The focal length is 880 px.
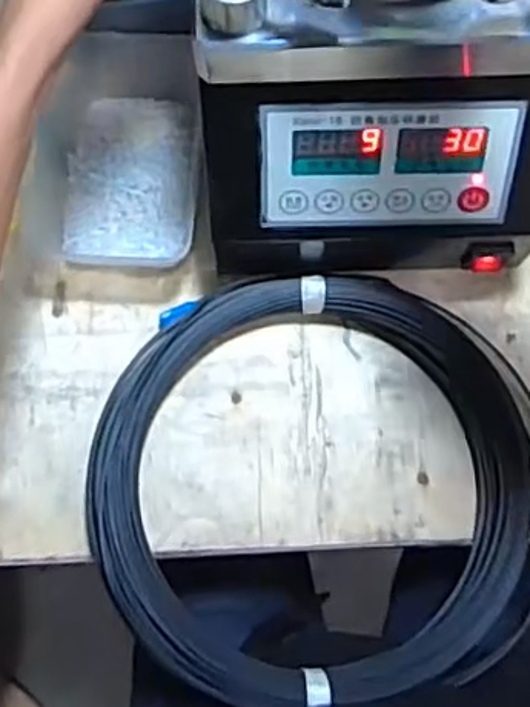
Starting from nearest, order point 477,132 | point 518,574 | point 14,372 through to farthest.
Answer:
point 477,132 < point 518,574 < point 14,372

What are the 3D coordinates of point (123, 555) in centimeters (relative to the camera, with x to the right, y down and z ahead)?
(-9.4, 13.3, 59.7)

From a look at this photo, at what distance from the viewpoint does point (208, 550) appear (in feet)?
2.053

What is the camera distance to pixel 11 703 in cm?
133.7

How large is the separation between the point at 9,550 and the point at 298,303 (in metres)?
0.264

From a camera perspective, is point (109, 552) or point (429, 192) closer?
point (429, 192)

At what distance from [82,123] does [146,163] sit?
0.193 ft

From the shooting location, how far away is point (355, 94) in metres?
0.496

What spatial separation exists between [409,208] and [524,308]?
0.529 ft

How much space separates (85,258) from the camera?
654mm

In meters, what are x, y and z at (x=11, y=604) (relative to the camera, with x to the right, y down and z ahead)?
(-0.378, 0.373, 1.352)

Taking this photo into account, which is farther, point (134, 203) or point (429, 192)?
point (134, 203)

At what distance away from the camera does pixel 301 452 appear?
0.639m

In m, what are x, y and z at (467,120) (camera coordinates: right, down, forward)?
(0.118, -0.135, 0.500)

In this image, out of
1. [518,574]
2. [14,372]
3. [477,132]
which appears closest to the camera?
[477,132]

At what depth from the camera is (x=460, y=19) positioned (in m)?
0.446

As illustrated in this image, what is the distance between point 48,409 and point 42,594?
817mm

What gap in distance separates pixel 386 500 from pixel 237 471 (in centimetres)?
10.7

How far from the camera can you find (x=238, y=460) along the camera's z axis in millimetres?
639

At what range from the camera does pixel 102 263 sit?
0.653 metres

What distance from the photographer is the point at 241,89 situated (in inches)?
18.98

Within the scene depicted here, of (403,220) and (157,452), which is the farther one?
(157,452)

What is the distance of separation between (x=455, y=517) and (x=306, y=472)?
4.31 inches
